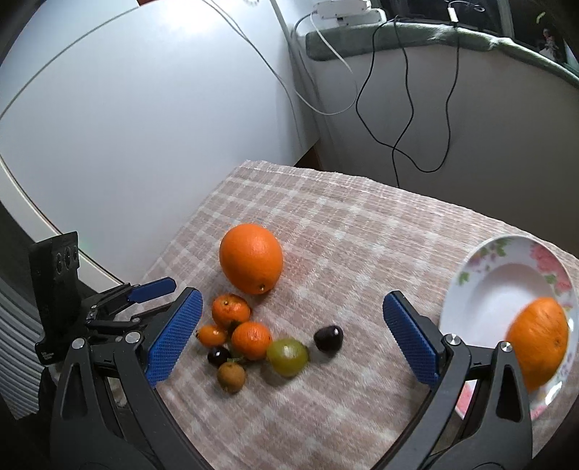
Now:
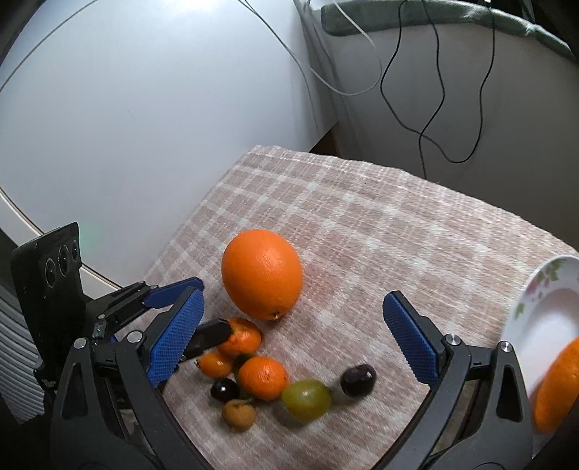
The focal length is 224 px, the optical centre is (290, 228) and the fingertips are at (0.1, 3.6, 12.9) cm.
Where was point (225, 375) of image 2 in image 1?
[220, 344]
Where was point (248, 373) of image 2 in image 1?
[239, 333]
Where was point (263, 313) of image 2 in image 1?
[252, 287]
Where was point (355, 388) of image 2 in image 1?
[326, 344]
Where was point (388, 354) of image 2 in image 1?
[353, 318]
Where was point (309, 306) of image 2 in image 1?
[289, 284]
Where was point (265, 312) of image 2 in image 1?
[254, 285]
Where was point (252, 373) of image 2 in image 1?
[243, 332]
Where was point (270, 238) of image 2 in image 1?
[259, 229]
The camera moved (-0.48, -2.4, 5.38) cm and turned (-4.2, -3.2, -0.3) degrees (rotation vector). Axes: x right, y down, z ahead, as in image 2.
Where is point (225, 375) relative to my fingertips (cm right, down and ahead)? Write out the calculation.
Same point in image 1: (220, 344)
Lens distortion: too large to triangulate
Depth ≈ 15.5 cm
Right of the camera ≈ -5.6 cm
Down from the camera ≈ 12.6 cm
Offset = (right, down, depth) − fingertips = (-5.6, 12.6, 15.5) − (0.1, 3.6, 12.9) = (-5.7, 9.0, 2.6) cm
Between the fingers? no
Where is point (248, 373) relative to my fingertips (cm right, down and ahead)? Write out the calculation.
Same point in image 1: (239, 333)
Lens distortion: too large to triangulate
Depth ≈ 13.2 cm
Right of the camera ≈ -3.0 cm
Down from the camera ≈ 10.3 cm
Offset = (right, down, depth) − fingertips = (-3.0, 10.3, 13.2) − (0.1, 3.6, 12.9) = (-3.1, 6.7, 0.3) cm
Between the fingers? no
